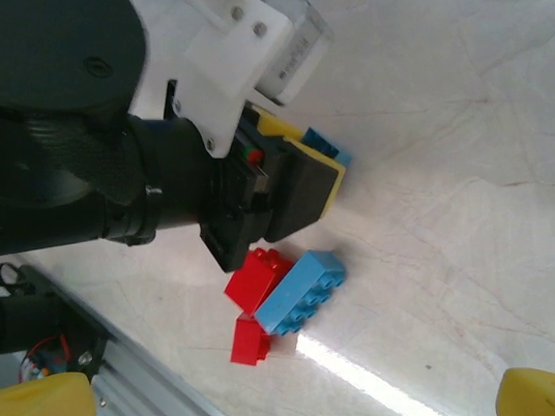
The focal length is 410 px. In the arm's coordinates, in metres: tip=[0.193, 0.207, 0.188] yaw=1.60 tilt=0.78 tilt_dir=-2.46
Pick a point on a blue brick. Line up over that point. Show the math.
Blue brick: at (307, 288)
Going straight down, the gripper lands at: (446, 328)
Gap right in the picture ≈ -0.079 m
Gap up in the picture ≈ 0.026 m
Picture right, in the arm's axes = (cos(yaw), sin(yaw)) = (cos(1.60), sin(1.60)) = (-0.029, 1.000)
Picture up, in the arm's axes = (-sin(yaw), cos(yaw)) = (-1.000, -0.029)
Move = gap right · picture right + gap up · picture up = -0.079 · (-0.029, 1.000) + 0.026 · (-1.000, -0.029) = (-0.024, -0.080) m
New position = tip + move = (0.193, 0.207) + (-0.024, -0.080) = (0.169, 0.127) m
Distance to move = √((-0.024)² + (-0.080)²) = 0.084 m
Lined up before moving (within 0.02 m)? 0.084 ≥ 0.02, so no
